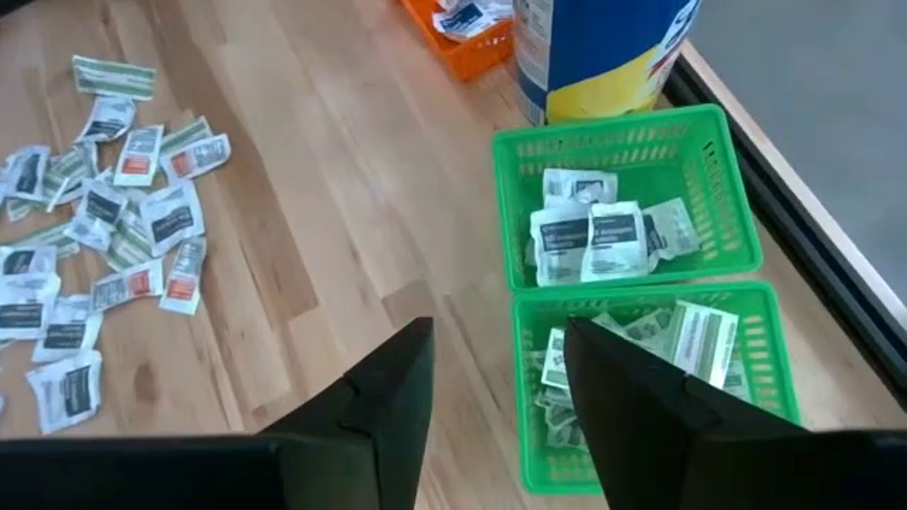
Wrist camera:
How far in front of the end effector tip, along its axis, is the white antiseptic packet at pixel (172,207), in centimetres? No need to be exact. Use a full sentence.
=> Projected onto the approach axis, the distance from the fingertips to the white antiseptic packet at pixel (172,207) comes to 28 centimetres.
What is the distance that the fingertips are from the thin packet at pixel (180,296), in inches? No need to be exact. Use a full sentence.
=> The gap from the gripper tips to the thin packet at pixel (180,296) is around 14 inches.
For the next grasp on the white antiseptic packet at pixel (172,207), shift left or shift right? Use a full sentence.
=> With respect to the fingers, the white antiseptic packet at pixel (172,207) is located on the left.
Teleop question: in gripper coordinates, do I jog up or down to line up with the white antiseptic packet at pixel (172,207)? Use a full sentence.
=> In the end effector's frame, pointing straight at the white antiseptic packet at pixel (172,207) requires the gripper to move down.
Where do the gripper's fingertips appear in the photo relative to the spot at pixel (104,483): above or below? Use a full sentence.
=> In the photo, the gripper's fingertips are above the spot at pixel (104,483).
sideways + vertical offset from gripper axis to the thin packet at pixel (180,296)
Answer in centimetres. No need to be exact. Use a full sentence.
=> The in-plane displacement from the gripper axis to the thin packet at pixel (180,296) amounts to 24 centimetres to the left and 11 centimetres down.
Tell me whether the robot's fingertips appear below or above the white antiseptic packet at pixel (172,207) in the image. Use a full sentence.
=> In the image, the robot's fingertips are below the white antiseptic packet at pixel (172,207).
